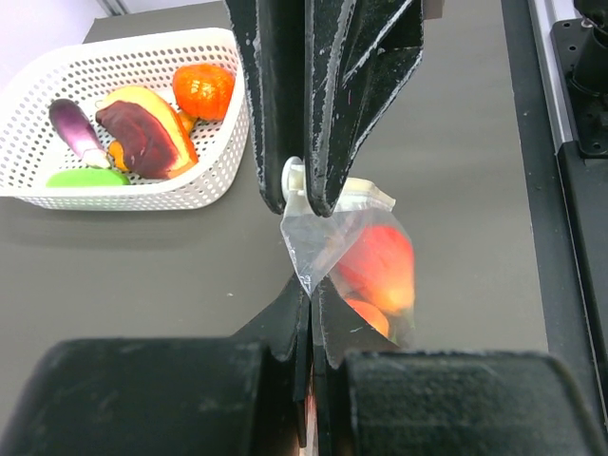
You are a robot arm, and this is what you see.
The point at 370,95 vs the point at 315,85: is the first one nearer the camera? (yes/no) no
The point at 89,193 vs the point at 323,153: is the first one nearer the camera? (yes/no) no
The point at 488,208 vs the point at 26,124: is the first one nearer the camera? (yes/no) yes
